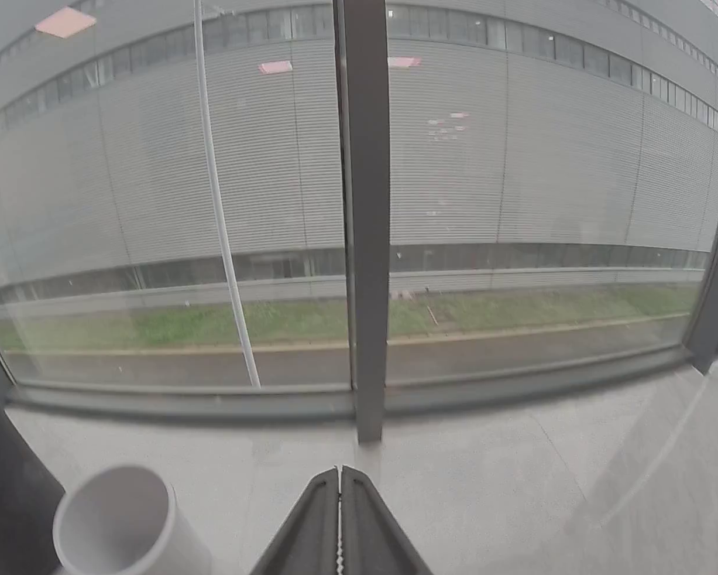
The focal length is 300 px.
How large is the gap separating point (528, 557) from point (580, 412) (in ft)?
1.671

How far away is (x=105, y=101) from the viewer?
19.63 inches

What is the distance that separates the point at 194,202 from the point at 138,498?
2.075ft

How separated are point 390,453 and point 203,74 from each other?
97.6cm

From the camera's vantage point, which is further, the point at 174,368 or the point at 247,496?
the point at 174,368

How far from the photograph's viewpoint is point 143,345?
2.439ft

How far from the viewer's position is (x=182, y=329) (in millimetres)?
742

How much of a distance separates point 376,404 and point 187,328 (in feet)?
1.769

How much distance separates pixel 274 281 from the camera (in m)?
0.723

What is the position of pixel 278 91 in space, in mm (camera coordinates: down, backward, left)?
(-408, -557, 159)

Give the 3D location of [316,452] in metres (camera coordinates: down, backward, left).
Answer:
(0.418, -0.697, 0.102)

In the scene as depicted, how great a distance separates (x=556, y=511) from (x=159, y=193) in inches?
46.17

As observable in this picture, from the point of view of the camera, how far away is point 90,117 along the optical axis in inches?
19.85

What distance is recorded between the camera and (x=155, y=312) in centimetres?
71.5

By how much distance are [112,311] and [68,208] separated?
1.024 ft

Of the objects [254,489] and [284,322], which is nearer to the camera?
[254,489]

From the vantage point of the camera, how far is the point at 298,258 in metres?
0.705

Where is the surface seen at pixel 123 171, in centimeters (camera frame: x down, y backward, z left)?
(-28.5, -56.9, 54.4)

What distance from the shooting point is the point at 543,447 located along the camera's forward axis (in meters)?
0.685

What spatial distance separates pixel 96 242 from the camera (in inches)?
24.42
